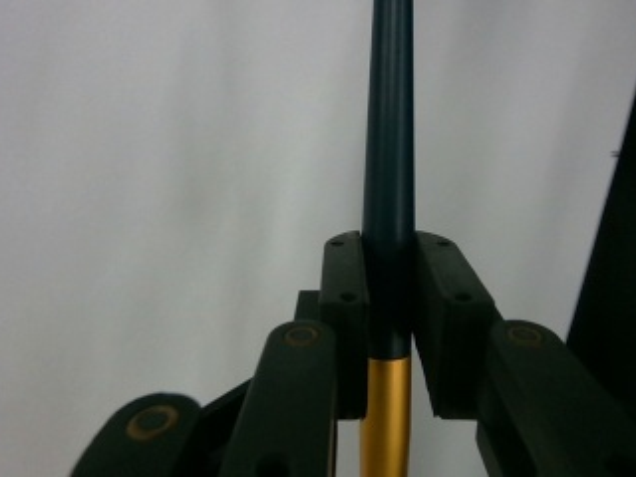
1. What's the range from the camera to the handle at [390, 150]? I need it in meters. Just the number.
0.083
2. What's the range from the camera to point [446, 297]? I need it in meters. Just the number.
0.070
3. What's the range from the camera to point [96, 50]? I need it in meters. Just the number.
0.154
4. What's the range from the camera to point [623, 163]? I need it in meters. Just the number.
0.190
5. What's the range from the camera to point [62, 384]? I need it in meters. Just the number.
0.160
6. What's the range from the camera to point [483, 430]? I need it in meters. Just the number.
0.067
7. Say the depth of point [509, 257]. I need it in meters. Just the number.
0.182
